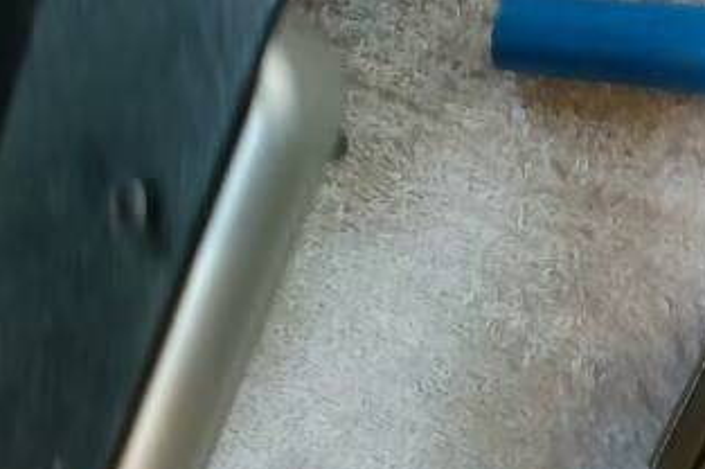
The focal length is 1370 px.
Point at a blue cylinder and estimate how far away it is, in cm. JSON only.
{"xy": [643, 43], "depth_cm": 29.2}
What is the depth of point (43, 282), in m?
0.157
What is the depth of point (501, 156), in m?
0.320
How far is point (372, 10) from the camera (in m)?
0.334
